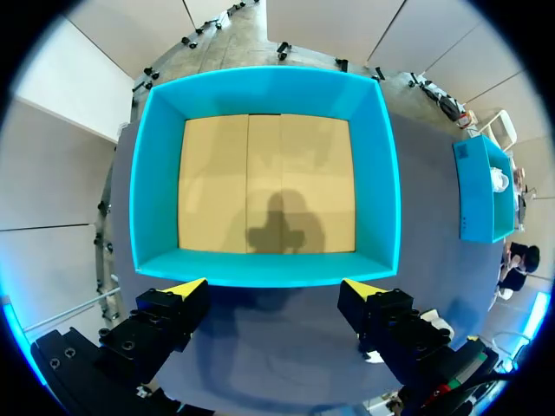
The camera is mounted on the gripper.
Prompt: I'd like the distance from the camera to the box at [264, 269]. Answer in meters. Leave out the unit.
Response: 0.25

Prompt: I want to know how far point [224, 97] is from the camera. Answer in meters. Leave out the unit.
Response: 0.27

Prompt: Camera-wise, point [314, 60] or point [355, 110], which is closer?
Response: point [355, 110]

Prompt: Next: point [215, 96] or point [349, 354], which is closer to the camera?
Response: point [215, 96]

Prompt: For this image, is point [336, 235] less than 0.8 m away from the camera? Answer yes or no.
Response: Yes

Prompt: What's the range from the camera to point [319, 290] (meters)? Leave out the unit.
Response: 0.34

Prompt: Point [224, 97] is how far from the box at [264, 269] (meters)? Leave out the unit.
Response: 0.30

